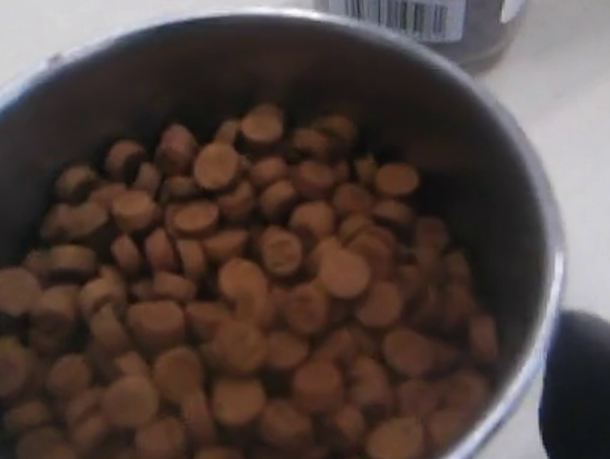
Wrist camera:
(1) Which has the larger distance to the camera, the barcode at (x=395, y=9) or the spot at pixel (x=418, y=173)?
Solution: The barcode at (x=395, y=9) lies farther out.
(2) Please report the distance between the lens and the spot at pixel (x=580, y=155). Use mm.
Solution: The depth is 194 millimeters.
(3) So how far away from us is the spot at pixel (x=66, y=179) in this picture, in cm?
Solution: Maybe 11.8 centimeters.
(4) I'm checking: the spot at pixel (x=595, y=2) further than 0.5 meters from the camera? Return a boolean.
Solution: False
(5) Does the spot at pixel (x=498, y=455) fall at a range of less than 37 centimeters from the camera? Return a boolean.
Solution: True
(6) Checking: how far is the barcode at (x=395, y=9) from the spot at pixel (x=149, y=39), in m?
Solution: That's roughly 0.100 meters.
